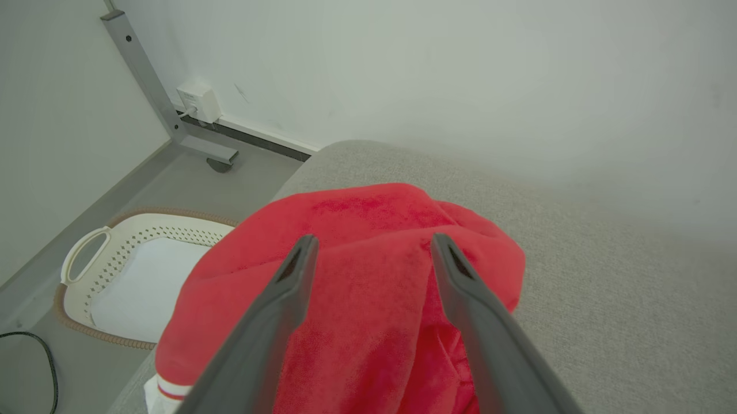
**Find the distance between the white perforated laundry basket at (103, 276) and the camera.
a: 1.062 meters
b: 0.523 meters**
b

**is the grey metal leg at (149, 86) closer than 2 meters to the camera
a: Yes
b: No**
a

**How far off is the wall socket at (199, 103) from the grey metal leg at (149, 86)?
a: 0.124 meters
b: 0.033 meters
c: 0.064 meters**
a

**Using depth, how far is pixel (52, 167) from the white perforated laundry basket at (103, 276)?
a: 0.160 meters
b: 0.238 meters
c: 0.107 meters
d: 0.072 meters**
b

**Give the depth of pixel (626, 399) relative to the camera.
a: 0.186 meters
b: 0.094 meters
c: 0.368 meters
d: 0.727 meters**
a

**Distance to the wall socket at (199, 103) exceeds distance to pixel (52, 167) by how much?
a: 0.461 meters
b: 0.230 meters**
b

**camera distance: pixel (502, 329) less than pixel (612, 221)?
a: Yes
b: No**
a

